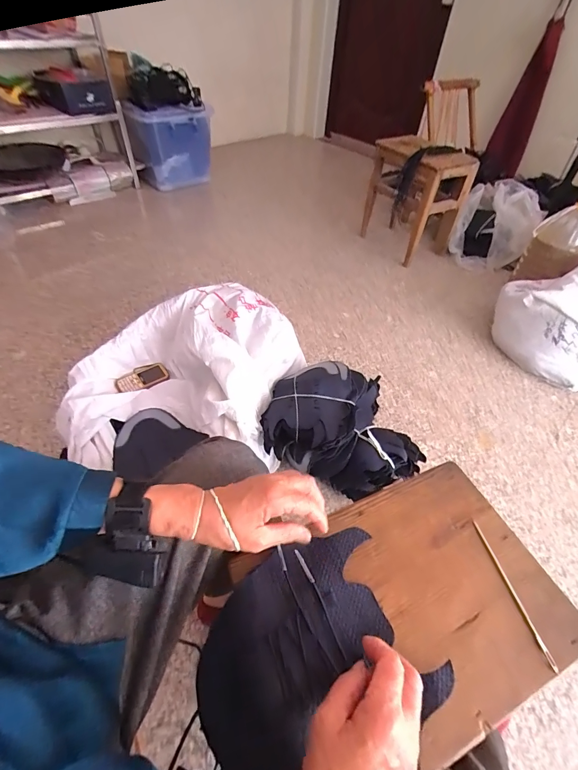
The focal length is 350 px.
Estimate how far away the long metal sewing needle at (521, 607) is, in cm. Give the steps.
Opposite edges: (473, 523), (557, 674)
Actual size ≈ 19.6 cm
Size in pixels = sqrt((557 - 473)^2 + (674 - 523)^2) = 173 px
Depth = focal length * actual size / size in pixels = 350 * 19.6 / 173 = 39.7 cm
